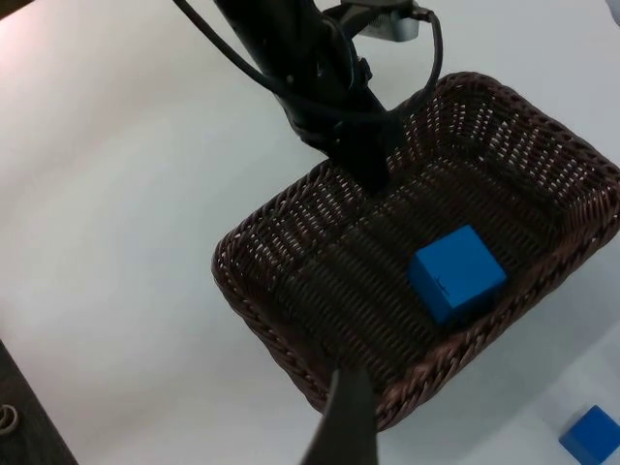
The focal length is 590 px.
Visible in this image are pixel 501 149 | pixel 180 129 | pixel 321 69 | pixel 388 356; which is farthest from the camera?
pixel 180 129

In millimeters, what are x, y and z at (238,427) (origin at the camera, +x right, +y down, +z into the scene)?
(-56, 142, 472)

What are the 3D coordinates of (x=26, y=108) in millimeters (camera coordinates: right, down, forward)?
(-318, -159, 671)

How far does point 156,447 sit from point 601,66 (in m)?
0.571

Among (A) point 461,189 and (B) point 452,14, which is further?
(B) point 452,14

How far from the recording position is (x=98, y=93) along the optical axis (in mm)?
673

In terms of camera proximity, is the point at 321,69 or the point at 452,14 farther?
the point at 452,14

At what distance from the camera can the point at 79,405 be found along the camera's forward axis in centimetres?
49.1

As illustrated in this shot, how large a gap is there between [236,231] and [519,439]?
0.904ft

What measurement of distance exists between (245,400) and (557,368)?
0.828ft

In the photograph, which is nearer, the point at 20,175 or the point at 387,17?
the point at 387,17

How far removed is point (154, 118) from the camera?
0.647 m

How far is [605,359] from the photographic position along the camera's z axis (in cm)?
47.5

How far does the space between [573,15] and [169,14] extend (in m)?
0.471

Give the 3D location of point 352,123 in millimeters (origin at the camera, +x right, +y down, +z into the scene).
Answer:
(32, -94, 440)

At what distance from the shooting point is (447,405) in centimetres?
47.3

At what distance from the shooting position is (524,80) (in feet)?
2.053

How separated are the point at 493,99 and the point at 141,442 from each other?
42.3 centimetres

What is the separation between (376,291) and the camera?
51.5 cm

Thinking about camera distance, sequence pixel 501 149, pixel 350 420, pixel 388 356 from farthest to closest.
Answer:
pixel 501 149
pixel 388 356
pixel 350 420

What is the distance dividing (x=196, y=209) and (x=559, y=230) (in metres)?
0.339

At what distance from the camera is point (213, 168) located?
1.988 ft

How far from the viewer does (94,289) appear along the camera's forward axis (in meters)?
0.547
